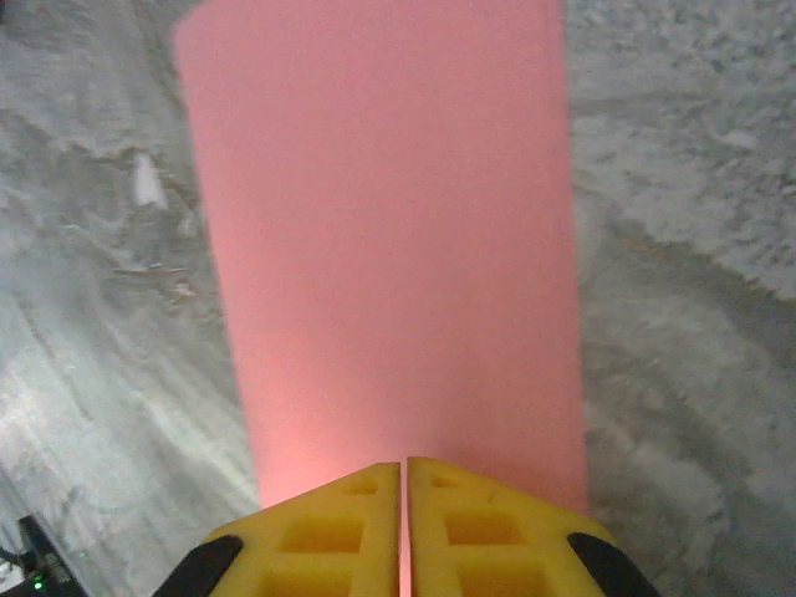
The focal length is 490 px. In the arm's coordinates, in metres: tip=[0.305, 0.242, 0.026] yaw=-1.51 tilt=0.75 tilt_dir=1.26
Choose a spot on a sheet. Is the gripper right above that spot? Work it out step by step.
Sheet: at (386, 236)
Where the gripper would land: (435, 462)
Gap right in the image ≈ -0.010 m
Gap up in the image ≈ 0.047 m
Image right, in the arm's axes = (cos(yaw), sin(yaw)) = (cos(-1.51), sin(-1.51)) = (0.061, -0.998)
Image up, in the arm's axes = (-sin(yaw), cos(yaw)) = (0.998, 0.061)
Move = gap right × image right + gap up × image up = -0.010 × (0.061, -0.998) + 0.047 × (0.998, 0.061) = (0.046, 0.013) m
New position = tip + move = (0.305, 0.242) + (0.046, 0.013) = (0.351, 0.255) m
Length of the move = √(0.046² + 0.013²) = 0.048 m
Lined up (within 0.02 m)? 0.048 ≥ 0.02, so no
